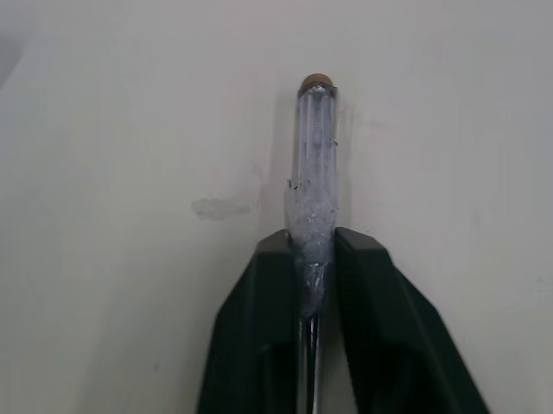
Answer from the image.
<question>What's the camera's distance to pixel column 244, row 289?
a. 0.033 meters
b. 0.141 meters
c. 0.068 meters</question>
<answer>c</answer>
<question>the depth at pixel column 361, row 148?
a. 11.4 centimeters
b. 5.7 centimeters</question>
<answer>a</answer>
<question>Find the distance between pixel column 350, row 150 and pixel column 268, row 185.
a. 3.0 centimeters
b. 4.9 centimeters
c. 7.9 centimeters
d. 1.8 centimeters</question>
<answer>a</answer>
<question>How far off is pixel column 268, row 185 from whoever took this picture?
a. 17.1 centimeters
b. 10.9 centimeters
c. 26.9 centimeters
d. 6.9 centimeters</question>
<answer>b</answer>
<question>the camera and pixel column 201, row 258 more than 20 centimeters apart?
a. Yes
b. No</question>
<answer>b</answer>
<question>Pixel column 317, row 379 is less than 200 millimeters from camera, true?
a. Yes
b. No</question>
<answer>a</answer>
